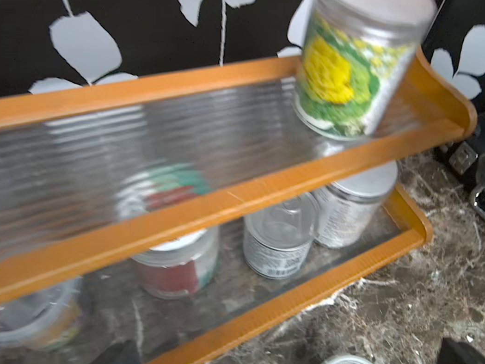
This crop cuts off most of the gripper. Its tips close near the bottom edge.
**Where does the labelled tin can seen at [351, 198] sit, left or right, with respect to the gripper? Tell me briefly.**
Looks like right.

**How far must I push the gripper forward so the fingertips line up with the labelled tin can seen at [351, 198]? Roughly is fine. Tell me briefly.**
19 centimetres forward.

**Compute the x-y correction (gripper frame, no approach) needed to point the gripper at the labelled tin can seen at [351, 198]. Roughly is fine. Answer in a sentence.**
It's 6 centimetres right and 6 centimetres down in the gripper's frame.

